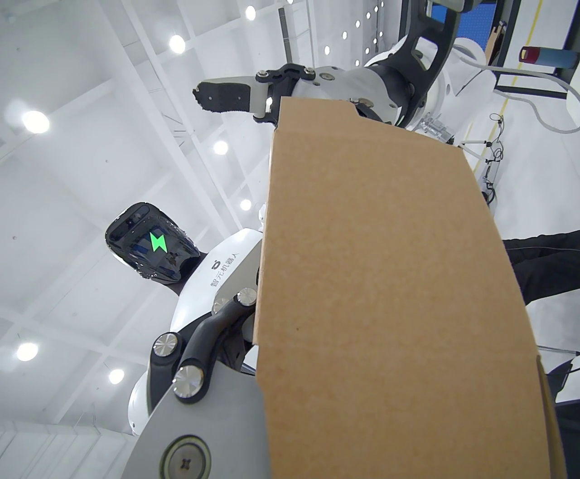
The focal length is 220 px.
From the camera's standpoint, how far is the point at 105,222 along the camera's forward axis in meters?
3.39

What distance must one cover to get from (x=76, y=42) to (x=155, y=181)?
6.697 feet

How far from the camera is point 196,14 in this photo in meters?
3.29

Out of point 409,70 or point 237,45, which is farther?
point 237,45

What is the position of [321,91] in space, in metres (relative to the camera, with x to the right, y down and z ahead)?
(0.028, -0.094, 0.145)

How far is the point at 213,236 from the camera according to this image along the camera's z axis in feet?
14.93

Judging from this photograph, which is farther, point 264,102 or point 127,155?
point 127,155

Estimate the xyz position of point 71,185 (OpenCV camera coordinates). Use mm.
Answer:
(-2977, -634, 2981)

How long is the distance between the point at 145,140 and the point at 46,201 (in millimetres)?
1600

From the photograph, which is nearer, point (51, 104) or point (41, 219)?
point (51, 104)

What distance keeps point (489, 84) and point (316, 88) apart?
0.19m

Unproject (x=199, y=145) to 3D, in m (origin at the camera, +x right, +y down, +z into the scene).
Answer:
(-1.435, -1.479, 3.826)

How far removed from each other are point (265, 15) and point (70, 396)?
8044 mm

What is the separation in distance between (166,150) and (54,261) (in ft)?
7.81

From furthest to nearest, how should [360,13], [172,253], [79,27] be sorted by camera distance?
[360,13] > [79,27] > [172,253]

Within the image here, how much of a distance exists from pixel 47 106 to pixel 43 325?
3.24 metres

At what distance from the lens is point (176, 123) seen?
358.0 cm

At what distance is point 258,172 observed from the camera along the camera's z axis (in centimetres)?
500.0

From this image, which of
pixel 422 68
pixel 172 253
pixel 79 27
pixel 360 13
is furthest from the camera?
pixel 360 13

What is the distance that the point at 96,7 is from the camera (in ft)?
8.04

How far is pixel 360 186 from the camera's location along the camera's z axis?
7.2cm

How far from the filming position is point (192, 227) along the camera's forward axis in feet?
13.95

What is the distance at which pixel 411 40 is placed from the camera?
0.14 metres
